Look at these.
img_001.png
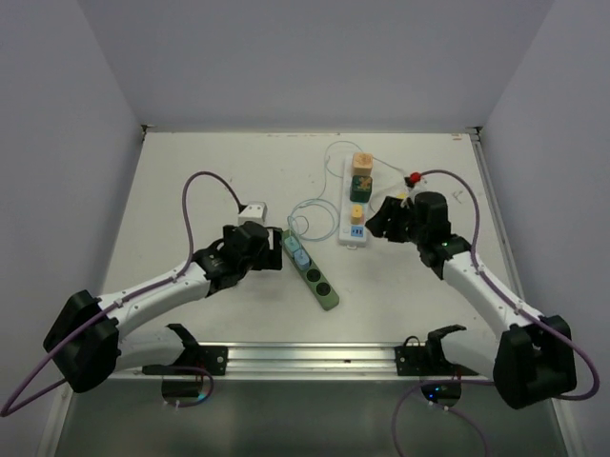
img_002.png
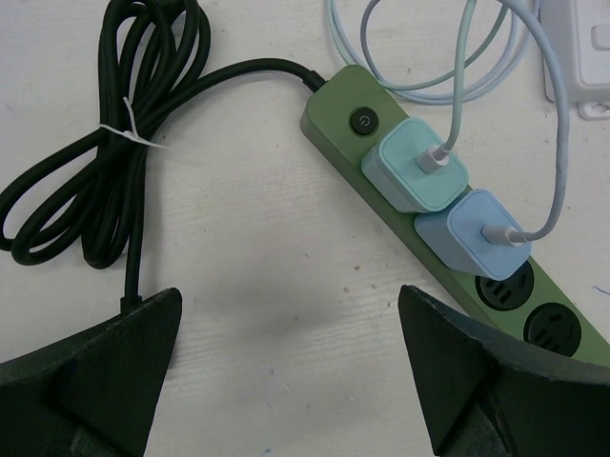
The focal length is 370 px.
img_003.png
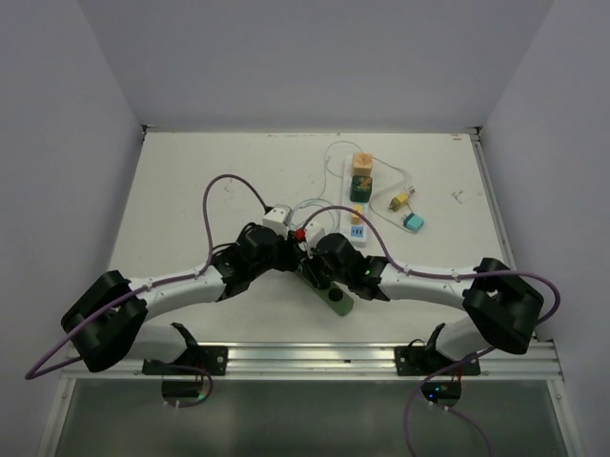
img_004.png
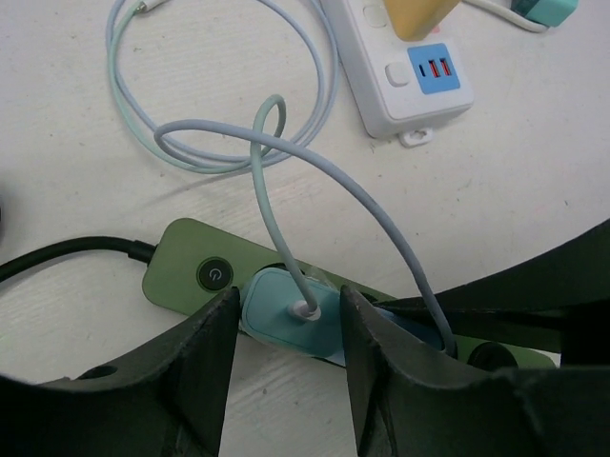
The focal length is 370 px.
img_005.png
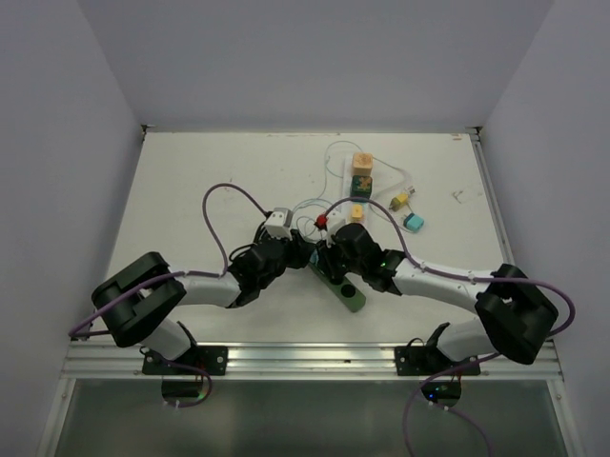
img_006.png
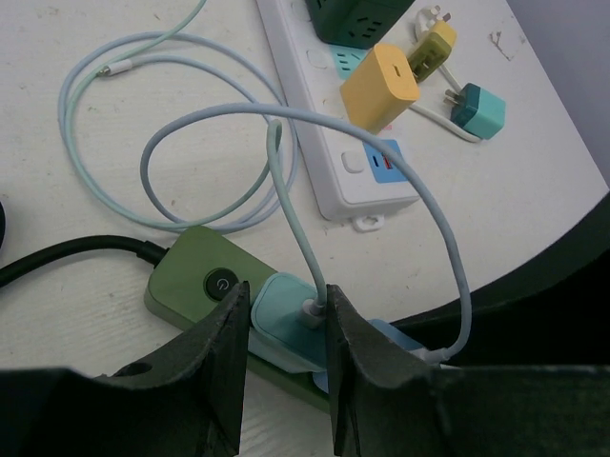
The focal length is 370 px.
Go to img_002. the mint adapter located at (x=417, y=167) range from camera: 165 mm
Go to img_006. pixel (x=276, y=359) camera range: 155 mm
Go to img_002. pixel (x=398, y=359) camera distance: 237 mm
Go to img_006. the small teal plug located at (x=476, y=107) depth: 349 mm
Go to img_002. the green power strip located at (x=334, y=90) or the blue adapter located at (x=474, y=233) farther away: The green power strip
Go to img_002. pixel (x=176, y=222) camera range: 222 mm
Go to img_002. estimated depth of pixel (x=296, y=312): 230 mm
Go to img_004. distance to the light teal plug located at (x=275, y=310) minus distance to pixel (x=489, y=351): -73 mm
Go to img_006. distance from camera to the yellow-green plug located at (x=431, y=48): 335 mm
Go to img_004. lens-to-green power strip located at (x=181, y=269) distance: 179 mm
